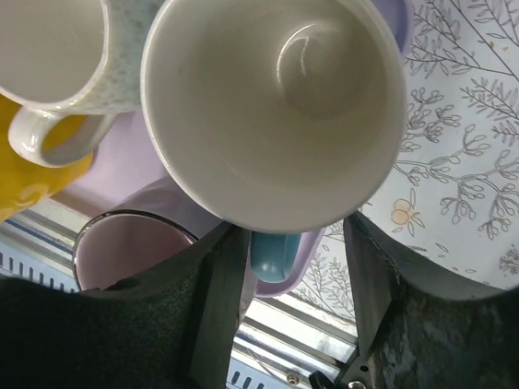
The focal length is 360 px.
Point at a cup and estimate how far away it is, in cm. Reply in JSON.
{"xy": [273, 85], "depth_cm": 19.2}
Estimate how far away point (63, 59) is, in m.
0.172
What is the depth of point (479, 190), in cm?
20.5
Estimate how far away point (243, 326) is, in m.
0.289
